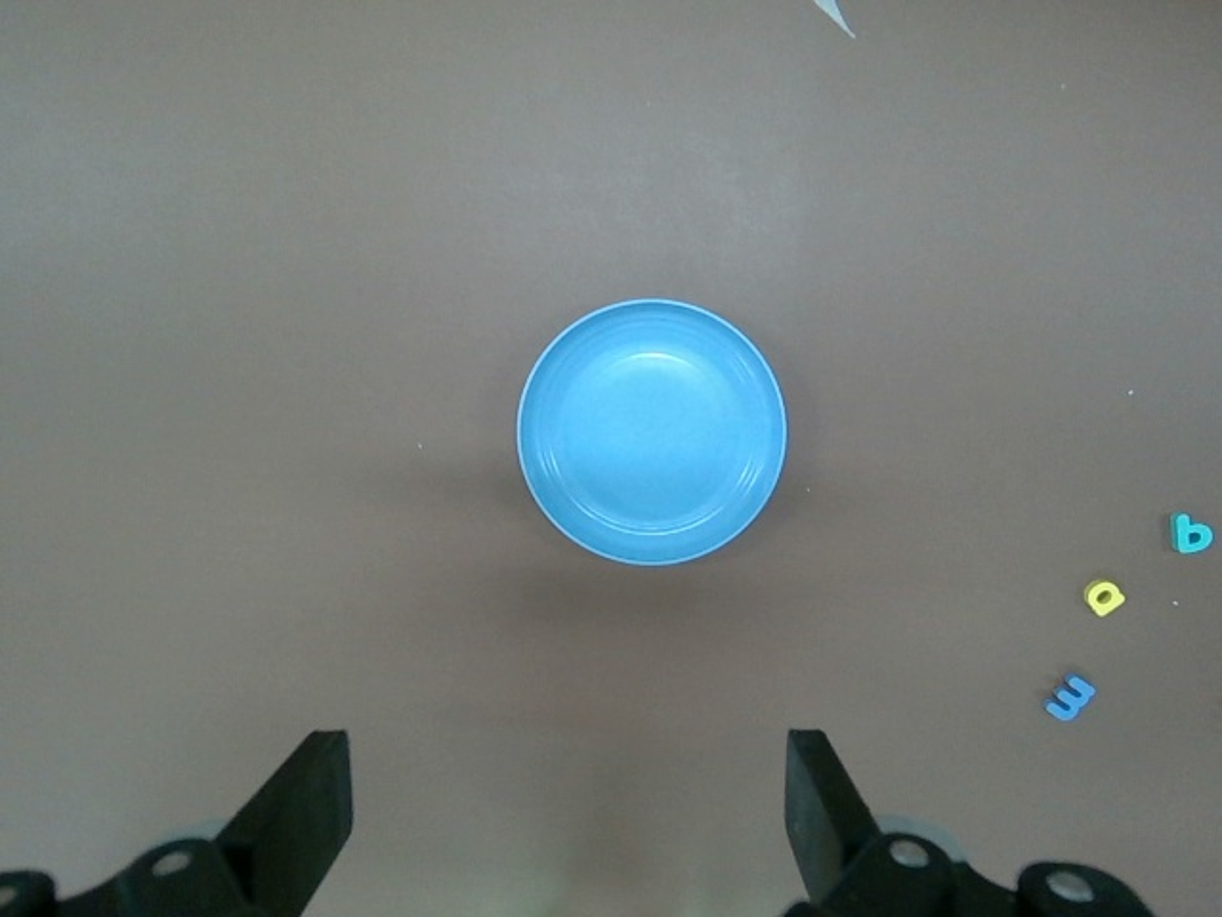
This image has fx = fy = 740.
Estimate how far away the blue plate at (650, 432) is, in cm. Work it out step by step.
Real size ~ 19.9 cm
Opposite edges: (516, 431), (787, 431)
Apparent size = 787 - 516 = 271 px
Distance = focal length * real size / apparent size = 740 * 19.9 / 271 = 54.3 cm
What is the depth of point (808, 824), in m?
0.139
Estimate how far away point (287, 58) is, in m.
0.526
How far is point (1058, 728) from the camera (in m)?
0.602
